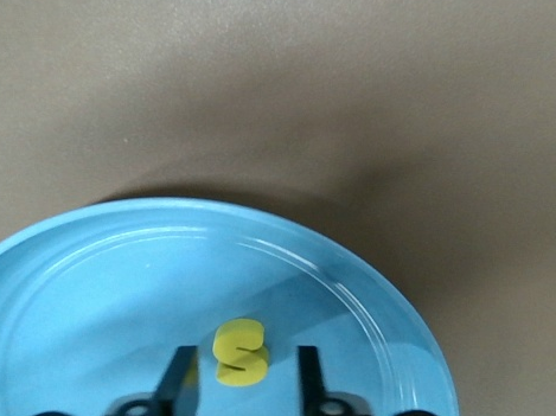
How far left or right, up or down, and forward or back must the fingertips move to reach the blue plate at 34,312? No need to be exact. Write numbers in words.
Eight centimetres left, two centimetres up and zero centimetres forward

